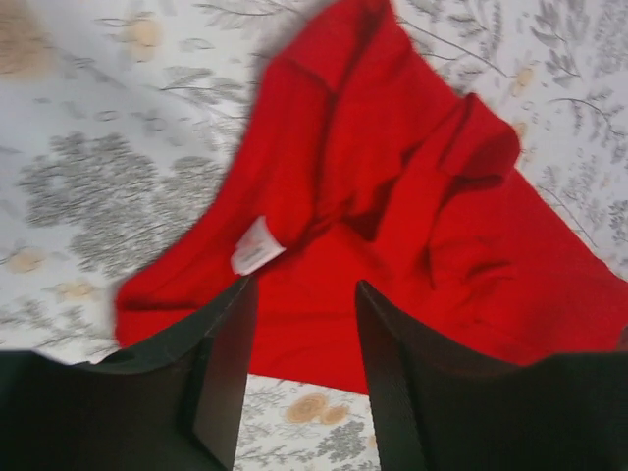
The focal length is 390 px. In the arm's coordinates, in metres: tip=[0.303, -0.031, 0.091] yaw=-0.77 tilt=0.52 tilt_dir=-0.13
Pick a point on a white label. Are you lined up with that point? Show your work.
White label: pixel (258, 247)
Where the gripper would land: (246, 204)
Gap right in the image: about -0.001 m
Gap up in the image: about -0.015 m
Image right, in the arm's axes = (cos(yaw), sin(yaw)) = (cos(-0.77), sin(-0.77)) = (0.718, -0.696)
Image up, in the arm's axes = (-sin(yaw), cos(yaw)) = (0.696, 0.718)
Move = gap right * image right + gap up * image up = -0.001 * (0.718, -0.696) + (-0.015) * (0.696, 0.718) = (-0.011, -0.010) m
Target = tip + move = (0.303, -0.031) + (-0.011, -0.010) = (0.292, -0.041) m
Distance to move = sqrt((-0.011)^2 + (-0.010)^2) = 0.015 m
Lined up (within 0.02 m)? 0.015 < 0.02, so yes
